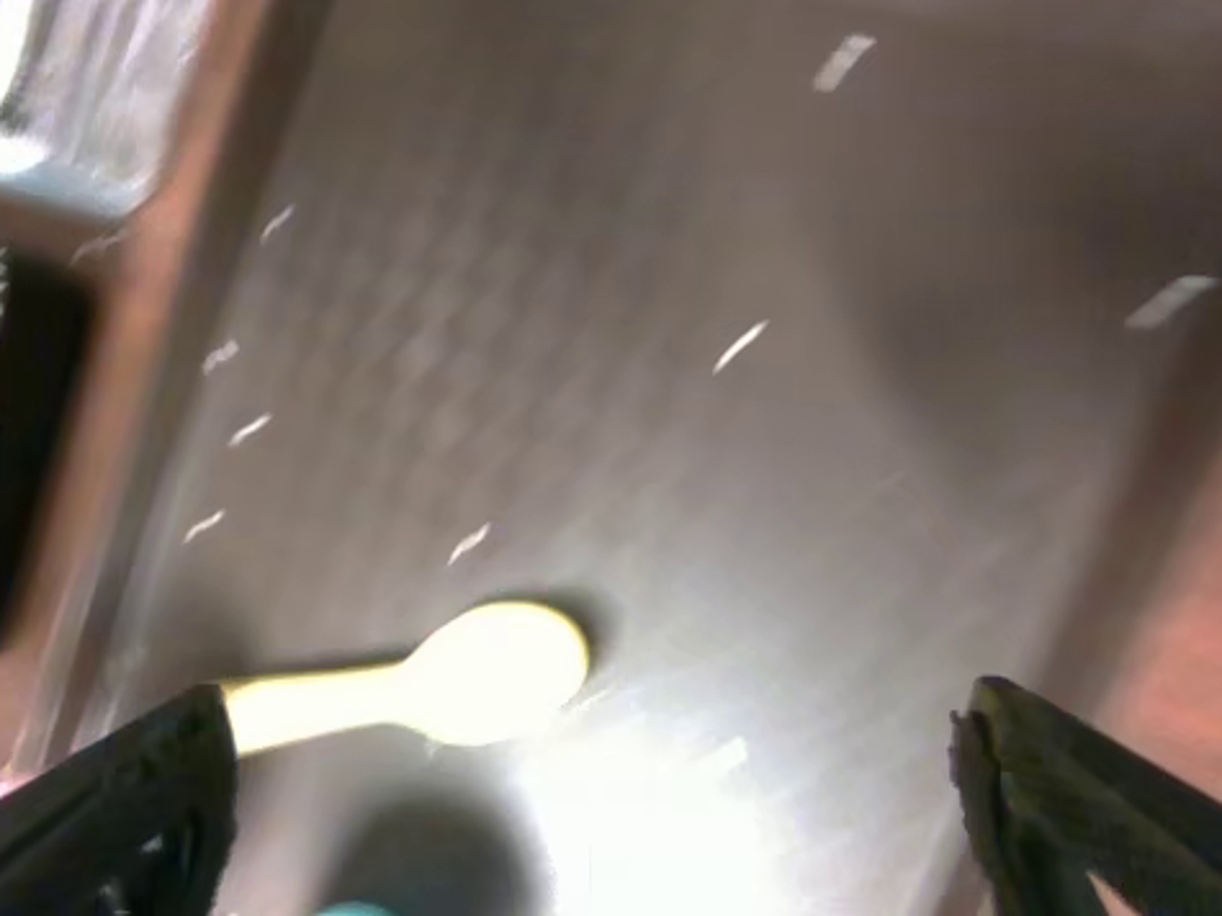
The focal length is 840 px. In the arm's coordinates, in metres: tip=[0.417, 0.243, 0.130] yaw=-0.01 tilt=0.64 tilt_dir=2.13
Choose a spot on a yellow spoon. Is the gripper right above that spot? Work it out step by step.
Yellow spoon: pixel (495, 672)
Going straight down, the gripper lands at: (774, 629)
Gap right in the image ≈ -0.078 m
Gap up in the image ≈ -0.015 m
Image right, in the arm's axes = (cos(yaw), sin(yaw)) = (cos(-0.01), sin(-0.01)) = (1.000, -0.010)
Image up, in the arm's axes = (-sin(yaw), cos(yaw)) = (0.010, 1.000)
Move = gap right × image right + gap up × image up = -0.078 × (1.000, -0.010) + (-0.015) × (0.010, 1.000) = (-0.078, -0.014) m
New position = tip + move = (0.417, 0.243) + (-0.078, -0.014) = (0.339, 0.229) m
Distance to move = √((-0.078)² + (-0.014)²) = 0.079 m
Lined up (within 0.02 m)? 0.079 ≥ 0.02, so no
